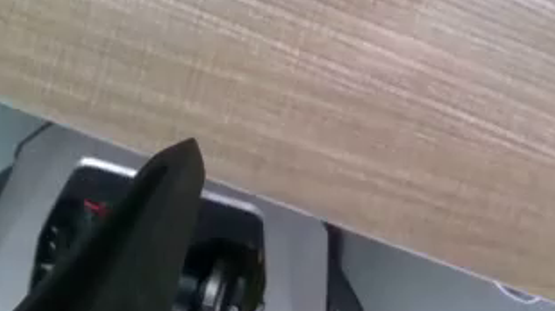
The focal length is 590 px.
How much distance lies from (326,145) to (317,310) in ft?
2.528

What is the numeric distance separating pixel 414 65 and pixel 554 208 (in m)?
0.090

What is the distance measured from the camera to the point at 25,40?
0.920 ft

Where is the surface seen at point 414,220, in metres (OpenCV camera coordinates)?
(0.062, 0.029, 0.258)

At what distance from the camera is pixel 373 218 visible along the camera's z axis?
0.856 feet

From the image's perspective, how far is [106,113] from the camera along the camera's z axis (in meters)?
0.277

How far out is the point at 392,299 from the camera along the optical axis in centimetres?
101.4

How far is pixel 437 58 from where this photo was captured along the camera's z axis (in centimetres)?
24.8

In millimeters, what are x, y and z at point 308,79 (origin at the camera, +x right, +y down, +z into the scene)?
(15, -33, 259)

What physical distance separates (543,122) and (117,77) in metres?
0.187

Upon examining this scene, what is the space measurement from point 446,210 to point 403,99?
0.174 ft

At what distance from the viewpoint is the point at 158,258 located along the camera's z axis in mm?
105

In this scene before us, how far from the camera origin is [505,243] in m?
0.251

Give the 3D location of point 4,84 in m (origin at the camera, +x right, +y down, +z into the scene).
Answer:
(-0.117, -0.030, 0.285)

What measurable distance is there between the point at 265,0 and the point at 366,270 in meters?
0.824

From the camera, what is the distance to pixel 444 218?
0.255m

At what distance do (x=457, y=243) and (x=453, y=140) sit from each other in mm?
47

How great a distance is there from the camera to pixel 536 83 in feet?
0.792
